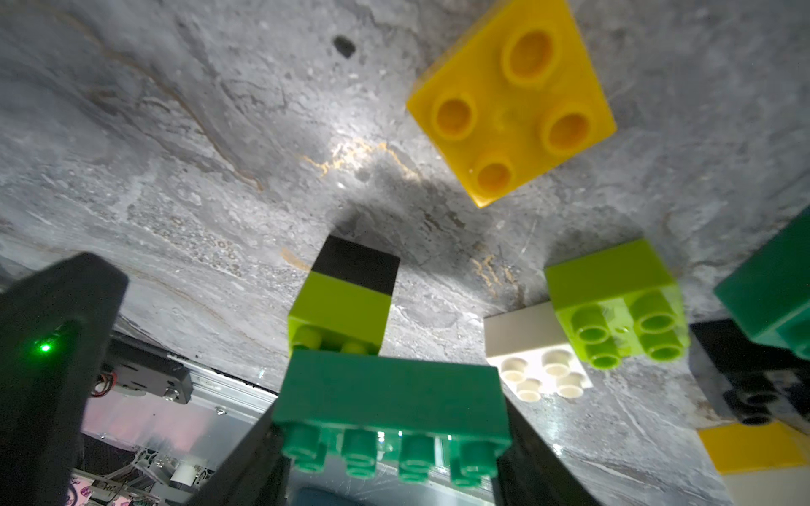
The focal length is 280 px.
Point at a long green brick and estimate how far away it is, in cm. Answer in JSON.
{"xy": [358, 406], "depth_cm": 7.2}
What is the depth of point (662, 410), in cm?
15.1
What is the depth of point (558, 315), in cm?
9.4
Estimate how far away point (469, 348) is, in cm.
14.7
